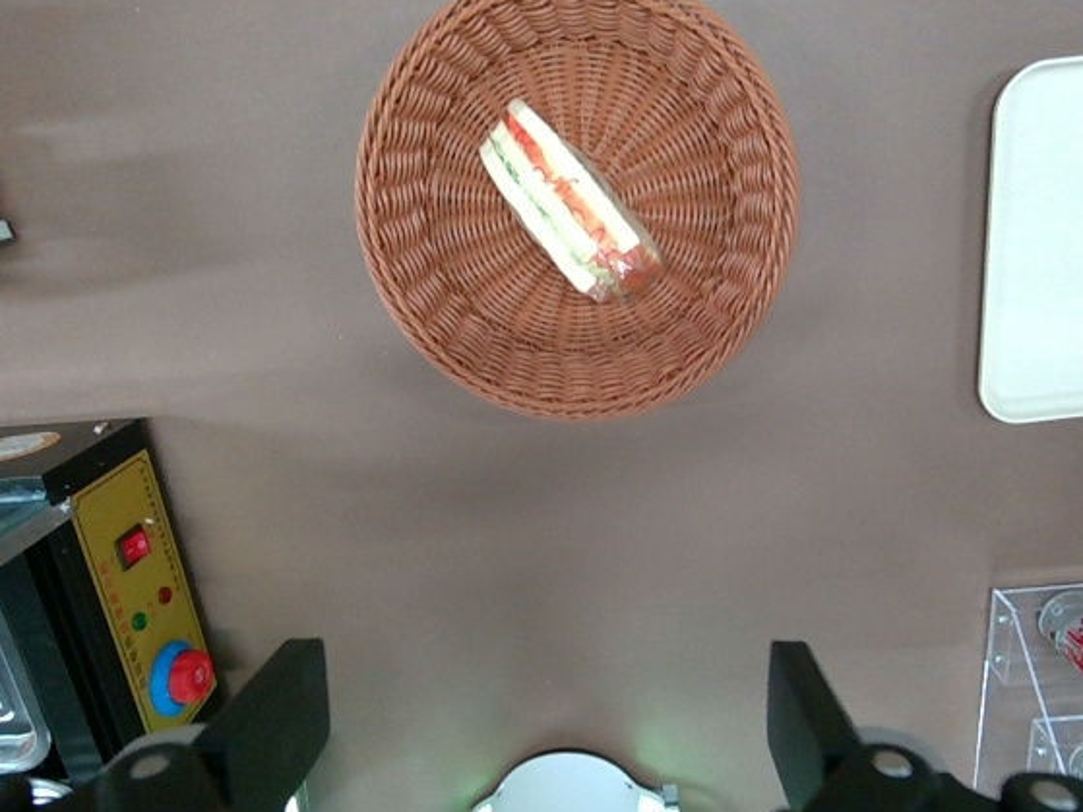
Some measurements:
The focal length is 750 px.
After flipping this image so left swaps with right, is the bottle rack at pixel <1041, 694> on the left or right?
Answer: left
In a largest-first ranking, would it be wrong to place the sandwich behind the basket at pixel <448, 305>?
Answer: no
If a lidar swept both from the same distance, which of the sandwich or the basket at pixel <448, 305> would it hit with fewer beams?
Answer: the sandwich
